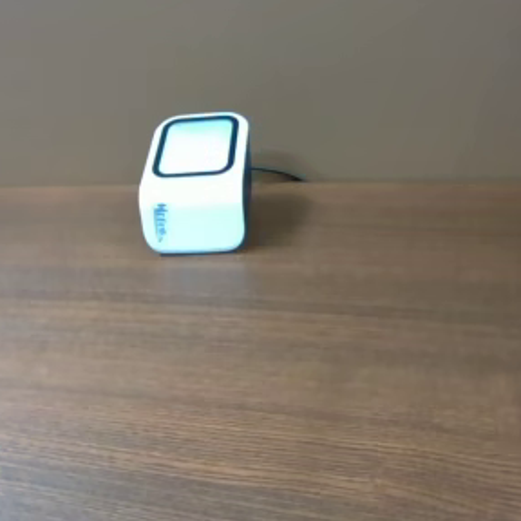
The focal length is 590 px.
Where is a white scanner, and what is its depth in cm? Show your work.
Location: (196, 176)
Endpoints: (142, 182), (250, 182)
Span in the image = 250 - 142 = 108 px
True span ≈ 9.3 cm
Depth = focal length × true span / span in the image = 590 × 9.3 / 108 = 50.8 cm
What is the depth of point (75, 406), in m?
0.361
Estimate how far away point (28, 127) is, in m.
0.666
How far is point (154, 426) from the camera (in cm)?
33.8
